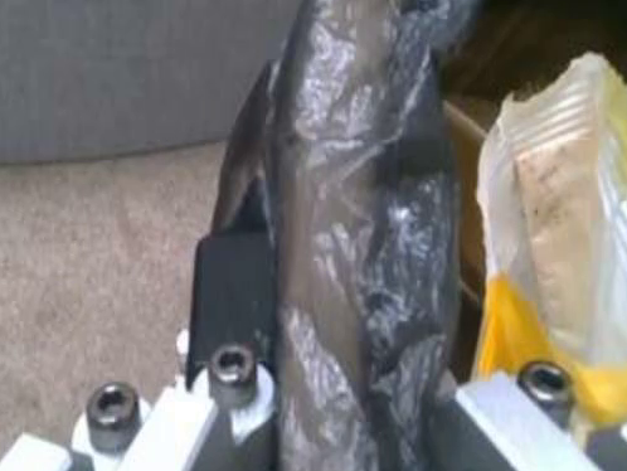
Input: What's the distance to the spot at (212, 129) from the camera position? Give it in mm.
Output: about 593 mm
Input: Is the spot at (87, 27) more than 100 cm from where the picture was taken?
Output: no
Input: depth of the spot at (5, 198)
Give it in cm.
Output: about 53.5 cm
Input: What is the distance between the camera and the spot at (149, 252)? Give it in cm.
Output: about 55.2 cm
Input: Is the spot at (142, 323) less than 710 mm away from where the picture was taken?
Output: yes
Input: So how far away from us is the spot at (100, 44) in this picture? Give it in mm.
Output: about 496 mm
